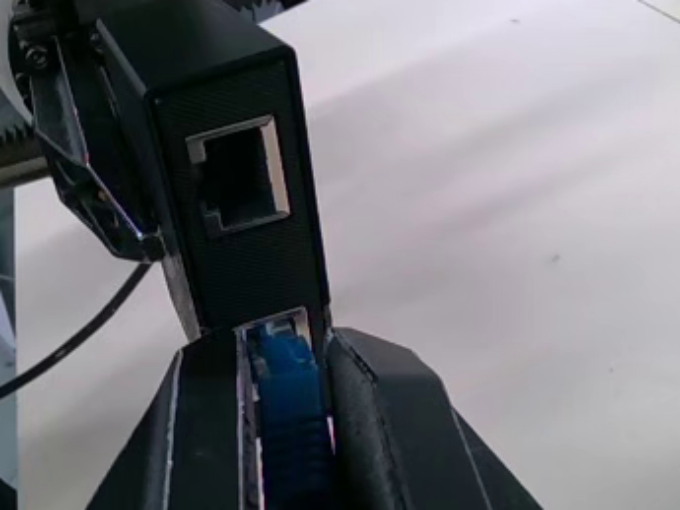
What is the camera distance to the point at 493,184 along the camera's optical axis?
0.367 m

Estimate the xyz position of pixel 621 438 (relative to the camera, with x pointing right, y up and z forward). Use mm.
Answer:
(88, -58, 254)

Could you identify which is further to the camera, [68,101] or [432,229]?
[432,229]

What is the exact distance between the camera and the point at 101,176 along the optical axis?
134 mm

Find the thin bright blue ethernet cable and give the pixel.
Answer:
(296, 432)

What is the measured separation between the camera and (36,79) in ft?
0.539

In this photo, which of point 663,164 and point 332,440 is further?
point 663,164

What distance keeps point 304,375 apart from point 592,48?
37.7 cm

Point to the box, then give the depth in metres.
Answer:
(215, 174), 0.111 metres

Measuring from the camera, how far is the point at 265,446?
83 millimetres

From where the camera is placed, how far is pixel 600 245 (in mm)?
318

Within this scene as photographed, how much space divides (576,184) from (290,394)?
0.287 metres

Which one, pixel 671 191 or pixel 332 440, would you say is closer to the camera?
pixel 332 440

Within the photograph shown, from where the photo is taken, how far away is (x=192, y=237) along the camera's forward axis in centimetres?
11.1

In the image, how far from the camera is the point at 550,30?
44.7 centimetres

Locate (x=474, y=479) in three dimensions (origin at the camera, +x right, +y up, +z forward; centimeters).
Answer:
(1.2, -2.0, 6.8)

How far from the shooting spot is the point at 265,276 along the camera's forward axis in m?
0.116

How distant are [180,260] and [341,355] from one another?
0.036m
